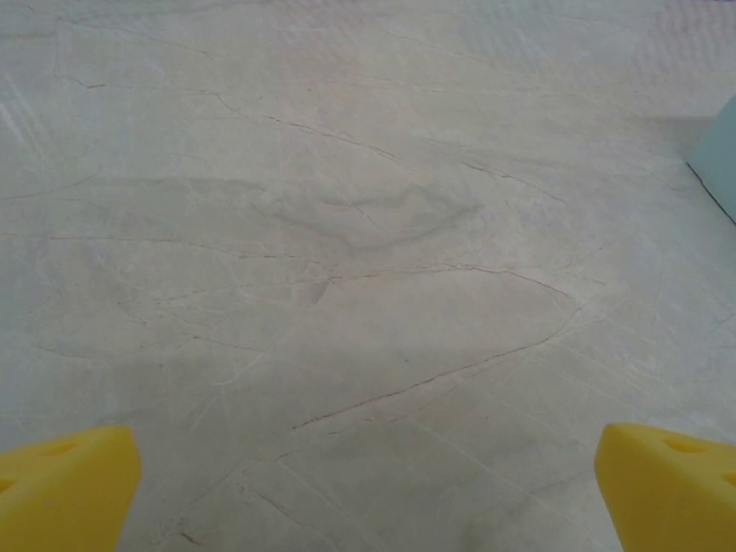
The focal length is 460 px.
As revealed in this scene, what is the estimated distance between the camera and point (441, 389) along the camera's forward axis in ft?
0.509

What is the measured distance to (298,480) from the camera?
135mm

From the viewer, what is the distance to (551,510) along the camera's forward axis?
13.5 cm

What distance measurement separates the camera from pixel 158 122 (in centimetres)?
22.5

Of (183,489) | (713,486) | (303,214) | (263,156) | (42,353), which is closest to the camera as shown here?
(713,486)

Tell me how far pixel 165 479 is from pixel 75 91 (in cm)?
21.0

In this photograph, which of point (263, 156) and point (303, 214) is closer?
point (303, 214)

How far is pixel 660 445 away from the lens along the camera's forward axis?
79mm

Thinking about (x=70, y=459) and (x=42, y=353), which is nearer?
(x=70, y=459)

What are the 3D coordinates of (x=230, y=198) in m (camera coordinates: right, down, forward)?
(-0.060, -0.034, 0.199)

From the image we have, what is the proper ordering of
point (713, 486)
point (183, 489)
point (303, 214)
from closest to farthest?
point (713, 486) → point (183, 489) → point (303, 214)

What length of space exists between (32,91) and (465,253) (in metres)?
0.235

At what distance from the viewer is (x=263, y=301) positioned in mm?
170

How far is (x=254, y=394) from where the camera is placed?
14.9 centimetres

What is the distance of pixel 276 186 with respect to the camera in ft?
0.675

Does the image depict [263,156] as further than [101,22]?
No

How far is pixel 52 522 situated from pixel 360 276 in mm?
126

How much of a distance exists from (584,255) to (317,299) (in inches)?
4.54

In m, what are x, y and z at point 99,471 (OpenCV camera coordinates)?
(-0.048, 0.035, 0.081)

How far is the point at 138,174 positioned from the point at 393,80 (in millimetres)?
148

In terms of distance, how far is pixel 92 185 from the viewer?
197mm

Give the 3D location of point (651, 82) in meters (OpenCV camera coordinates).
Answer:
(0.177, -0.121, 0.285)

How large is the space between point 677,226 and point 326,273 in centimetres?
16.3
